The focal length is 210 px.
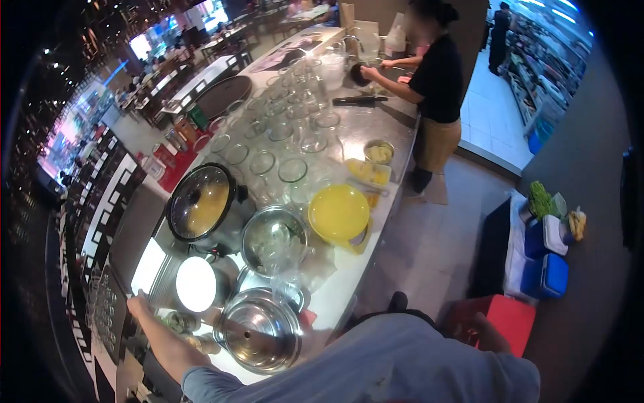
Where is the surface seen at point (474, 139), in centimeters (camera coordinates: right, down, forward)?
(163.6, -64.0, 171.1)

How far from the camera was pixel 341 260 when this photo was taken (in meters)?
0.673

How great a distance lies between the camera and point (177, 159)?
702 millimetres

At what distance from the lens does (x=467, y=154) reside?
184.1cm

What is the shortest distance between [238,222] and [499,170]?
2580 mm

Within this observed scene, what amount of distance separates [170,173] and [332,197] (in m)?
0.658

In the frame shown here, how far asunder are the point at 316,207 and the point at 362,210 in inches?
4.98

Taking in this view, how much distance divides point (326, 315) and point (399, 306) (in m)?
0.922

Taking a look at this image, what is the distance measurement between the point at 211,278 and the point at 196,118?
0.622 meters

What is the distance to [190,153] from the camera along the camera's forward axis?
2.441ft

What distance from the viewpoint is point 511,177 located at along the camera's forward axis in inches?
64.46

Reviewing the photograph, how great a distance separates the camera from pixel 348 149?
0.903 metres

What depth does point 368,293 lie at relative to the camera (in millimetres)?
1379

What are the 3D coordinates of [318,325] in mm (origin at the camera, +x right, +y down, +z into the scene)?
(-12, 409, 580)

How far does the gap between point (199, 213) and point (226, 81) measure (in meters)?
0.937

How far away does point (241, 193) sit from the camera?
64.1 cm

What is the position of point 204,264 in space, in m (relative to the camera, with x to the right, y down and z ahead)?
(-0.404, 0.227, 0.598)

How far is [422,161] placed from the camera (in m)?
1.196
